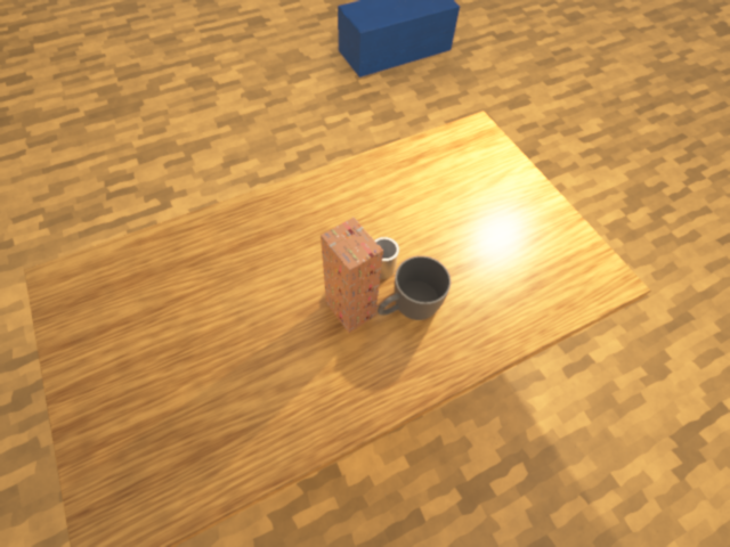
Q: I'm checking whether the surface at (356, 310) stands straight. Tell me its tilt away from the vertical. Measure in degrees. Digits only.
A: 0
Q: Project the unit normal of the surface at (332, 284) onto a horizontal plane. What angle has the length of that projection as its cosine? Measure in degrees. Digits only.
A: 0
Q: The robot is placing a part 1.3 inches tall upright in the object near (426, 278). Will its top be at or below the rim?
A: Yes
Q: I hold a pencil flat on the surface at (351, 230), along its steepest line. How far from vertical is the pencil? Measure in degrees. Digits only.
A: 90
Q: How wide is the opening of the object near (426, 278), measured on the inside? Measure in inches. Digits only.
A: 3.5
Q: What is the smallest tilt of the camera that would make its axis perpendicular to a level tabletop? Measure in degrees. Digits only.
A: 31
